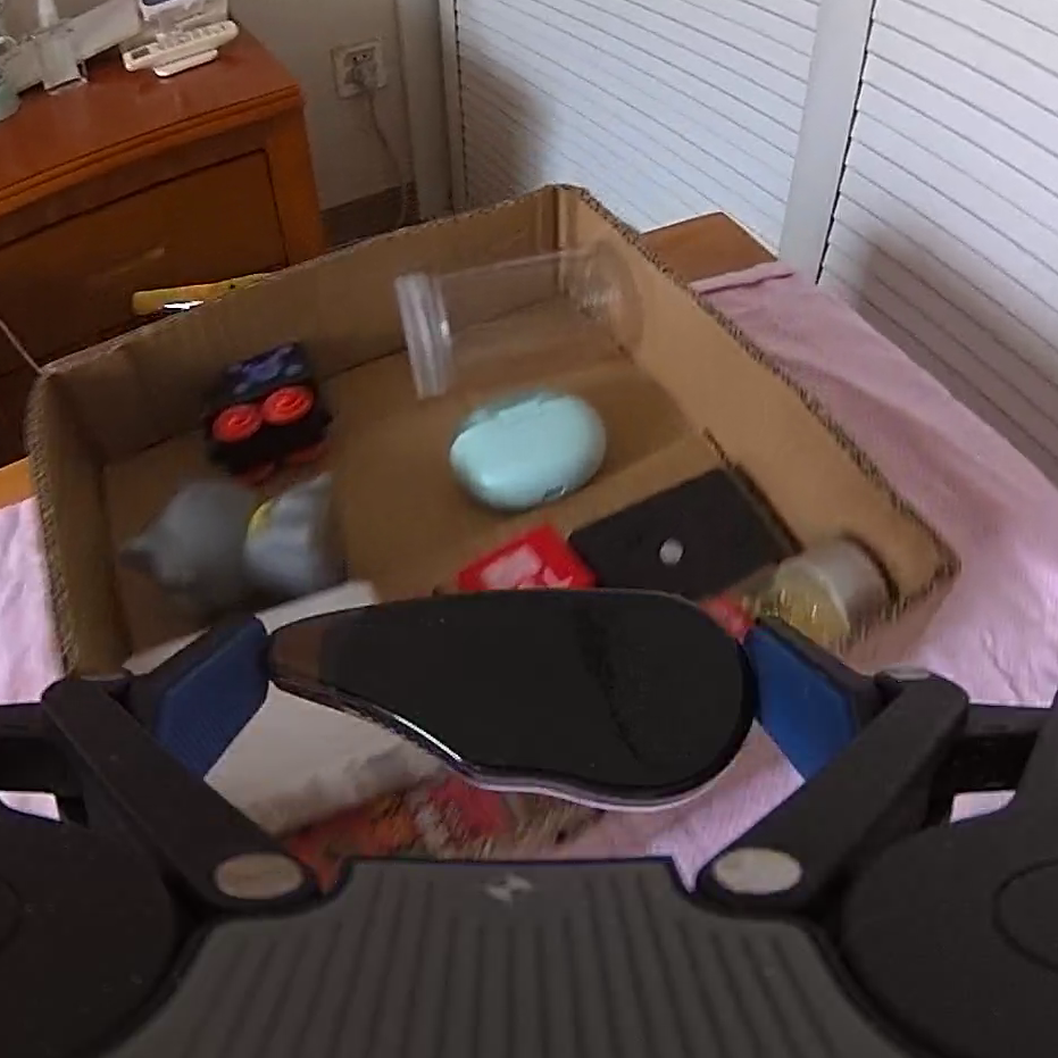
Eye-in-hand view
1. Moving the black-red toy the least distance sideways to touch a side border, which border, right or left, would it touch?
left
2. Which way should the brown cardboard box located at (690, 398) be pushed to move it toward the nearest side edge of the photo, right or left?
right
